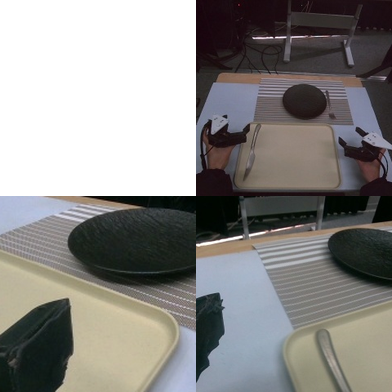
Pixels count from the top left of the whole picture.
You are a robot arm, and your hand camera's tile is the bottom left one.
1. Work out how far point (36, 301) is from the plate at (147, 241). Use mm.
My estimate is 169 millimetres.
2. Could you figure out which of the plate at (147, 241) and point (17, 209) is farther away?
It would be point (17, 209).
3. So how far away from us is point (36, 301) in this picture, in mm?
Looks like 275 millimetres.
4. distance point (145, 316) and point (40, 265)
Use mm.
Best guess: 146 millimetres.
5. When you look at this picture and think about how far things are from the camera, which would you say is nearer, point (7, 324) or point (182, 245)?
The nearer one is point (7, 324).
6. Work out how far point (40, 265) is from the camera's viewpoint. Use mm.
Maybe 311 millimetres.
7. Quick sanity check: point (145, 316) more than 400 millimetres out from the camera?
no
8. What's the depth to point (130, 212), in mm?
I'd say 413 millimetres.
